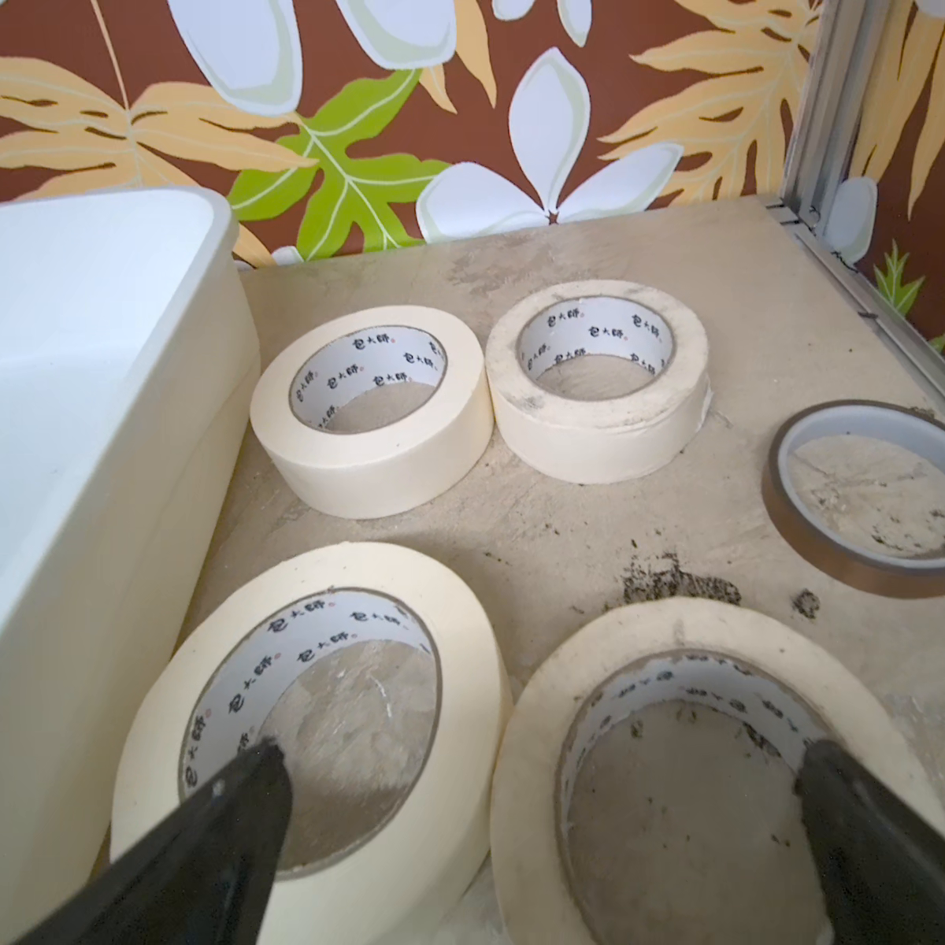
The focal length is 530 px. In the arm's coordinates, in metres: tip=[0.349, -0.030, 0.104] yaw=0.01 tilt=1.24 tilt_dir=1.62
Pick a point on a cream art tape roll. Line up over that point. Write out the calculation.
Cream art tape roll: at (357, 592)
Where the gripper would land: (559, 853)
Gap right in the picture ≈ -0.071 m
Gap up in the picture ≈ 0.074 m
Picture right, in the arm's axes = (cos(yaw), sin(yaw)) = (cos(0.01), sin(0.01)) = (1.000, 0.010)
Picture up, in the arm's axes = (-sin(yaw), cos(yaw)) = (-0.010, 1.000)
Move = gap right · picture right + gap up · picture up = -0.071 · (1.000, 0.010) + 0.074 · (-0.010, 1.000) = (-0.072, 0.073) m
Target = tip + move = (0.349, -0.030) + (-0.072, 0.073) = (0.277, 0.043) m
Distance to move = √((-0.072)² + 0.073²) = 0.103 m
Lined up to begin with (within 0.02 m)? 0.103 ≥ 0.02, so no
